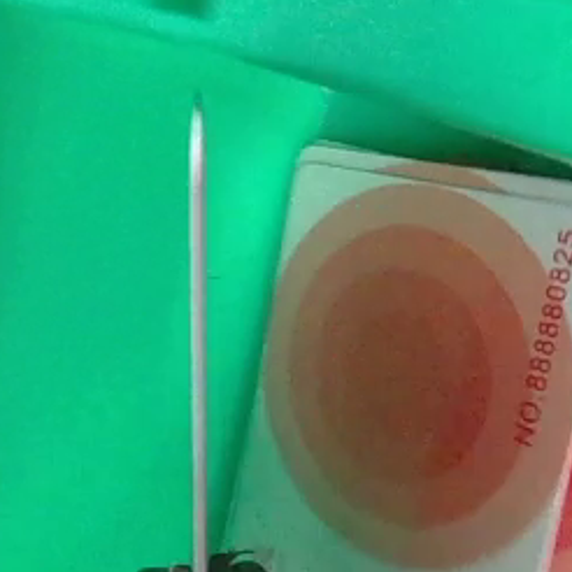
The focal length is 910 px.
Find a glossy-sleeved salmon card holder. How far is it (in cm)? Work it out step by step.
Location: (438, 301)
Opposite edges: (243, 455), (556, 518)
Size in pixels = √((556 − 243)² + (518 − 455)²) = 319 px
True size ≈ 4.5 cm
Depth = focal length × true size / size in pixels = 910 × 4.5 / 319 = 12.8 cm
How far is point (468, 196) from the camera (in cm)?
11.2
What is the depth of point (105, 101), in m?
0.10
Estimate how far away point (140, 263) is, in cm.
11.5
